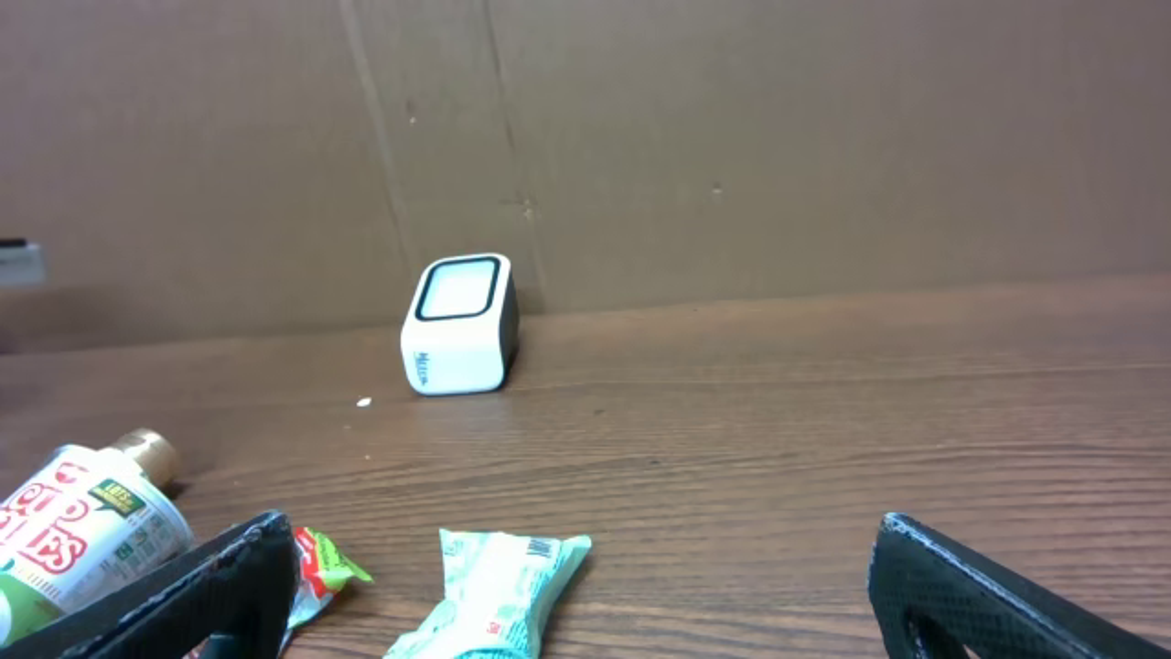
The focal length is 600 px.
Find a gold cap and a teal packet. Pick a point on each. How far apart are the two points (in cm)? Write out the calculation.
Gold cap: at (143, 447), depth ≈ 43.6 cm
Teal packet: at (505, 570), depth ≈ 28.9 cm
Difference across the image ≈ 28.9 cm
Depth difference = 43.6 - 28.9 = 14.7 cm
Distance = √(difference across the image² + depth difference²) = √(28.9² + 14.7²) = 32.4 cm
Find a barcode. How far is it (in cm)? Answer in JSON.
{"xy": [538, 546], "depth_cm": 30.1}
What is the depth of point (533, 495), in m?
0.393
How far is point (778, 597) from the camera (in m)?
0.296
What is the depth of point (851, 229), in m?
0.572
